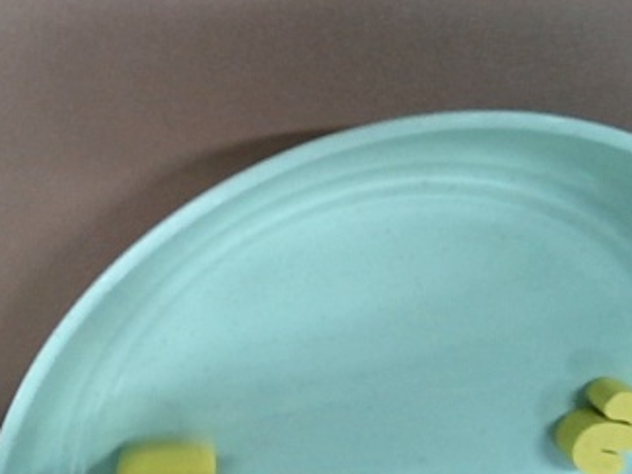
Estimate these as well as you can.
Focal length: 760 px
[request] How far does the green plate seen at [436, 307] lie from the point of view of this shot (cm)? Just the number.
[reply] 17.8
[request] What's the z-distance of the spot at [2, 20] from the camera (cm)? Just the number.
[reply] 14.3
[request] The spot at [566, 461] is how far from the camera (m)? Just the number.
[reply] 0.201
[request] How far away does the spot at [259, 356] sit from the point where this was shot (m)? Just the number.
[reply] 0.172
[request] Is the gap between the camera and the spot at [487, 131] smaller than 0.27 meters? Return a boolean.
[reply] True
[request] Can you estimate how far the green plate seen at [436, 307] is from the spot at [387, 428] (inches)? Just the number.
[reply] 1.3
